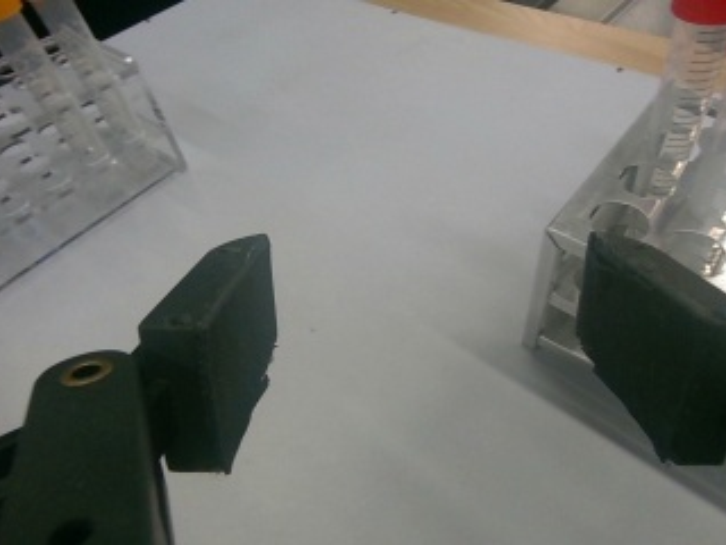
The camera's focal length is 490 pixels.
### The spot at pixel (445, 153) is how far from the camera, in inches?
11.8

### For the log: distance between the spot at pixel (520, 434) and the spot at pixel (268, 91), in inches?
11.7

### If I'm looking through this camera, how far away is the spot at pixel (520, 434), in inches?
7.4

### How far away does the spot at pixel (305, 196) sit from the point where this was shot, in inches?
11.4

### The spot at pixel (468, 87) is how far from the camera, in inches?
13.4

### The spot at pixel (321, 514) and the spot at pixel (23, 412): which one is nearer to the camera?
spot at pixel (321, 514)

